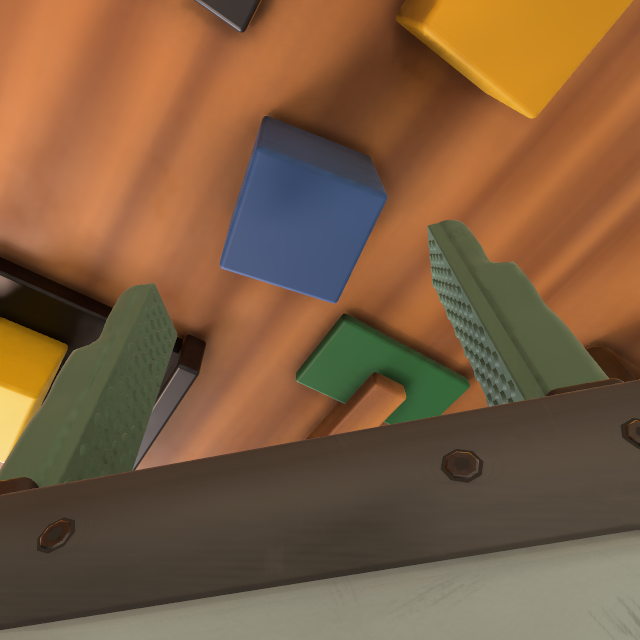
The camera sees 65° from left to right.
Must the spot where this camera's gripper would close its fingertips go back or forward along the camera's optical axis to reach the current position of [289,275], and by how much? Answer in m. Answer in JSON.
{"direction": "forward", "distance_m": 0.045}

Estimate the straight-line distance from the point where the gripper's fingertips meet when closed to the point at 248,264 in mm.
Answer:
48

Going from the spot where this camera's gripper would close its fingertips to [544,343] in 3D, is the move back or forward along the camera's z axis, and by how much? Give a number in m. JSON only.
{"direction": "back", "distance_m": 0.061}

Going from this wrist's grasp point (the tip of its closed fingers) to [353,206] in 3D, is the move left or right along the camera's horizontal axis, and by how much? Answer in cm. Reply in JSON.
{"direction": "right", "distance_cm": 2.0}

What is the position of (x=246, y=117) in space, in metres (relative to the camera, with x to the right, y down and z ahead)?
(-0.031, -0.085, 0.211)

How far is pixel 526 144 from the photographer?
223 millimetres

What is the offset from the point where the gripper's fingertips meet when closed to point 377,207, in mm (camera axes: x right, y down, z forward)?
(28, -30, 31)

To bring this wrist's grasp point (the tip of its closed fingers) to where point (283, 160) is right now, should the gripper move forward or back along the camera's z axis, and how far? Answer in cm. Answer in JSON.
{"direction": "forward", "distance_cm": 2.0}

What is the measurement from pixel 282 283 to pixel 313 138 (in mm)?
62

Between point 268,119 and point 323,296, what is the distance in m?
0.075

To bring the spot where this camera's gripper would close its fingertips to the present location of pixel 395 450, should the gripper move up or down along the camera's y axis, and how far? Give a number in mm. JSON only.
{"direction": "down", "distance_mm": 28}

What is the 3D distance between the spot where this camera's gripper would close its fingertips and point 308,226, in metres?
0.042

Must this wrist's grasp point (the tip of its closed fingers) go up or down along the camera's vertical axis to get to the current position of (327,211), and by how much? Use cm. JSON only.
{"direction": "up", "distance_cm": 2.8}

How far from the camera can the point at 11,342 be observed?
0.237m

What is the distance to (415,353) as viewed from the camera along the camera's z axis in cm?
28.0

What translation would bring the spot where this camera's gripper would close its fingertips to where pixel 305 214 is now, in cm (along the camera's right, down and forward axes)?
(0.2, -2.7, 3.2)

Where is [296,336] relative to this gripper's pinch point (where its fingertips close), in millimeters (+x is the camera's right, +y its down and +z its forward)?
(-5, 20, 123)

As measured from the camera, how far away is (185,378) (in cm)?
25.2

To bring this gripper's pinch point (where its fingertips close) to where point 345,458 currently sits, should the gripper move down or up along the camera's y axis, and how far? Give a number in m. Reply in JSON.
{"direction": "down", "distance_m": 0.029}

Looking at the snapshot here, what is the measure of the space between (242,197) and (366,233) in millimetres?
47
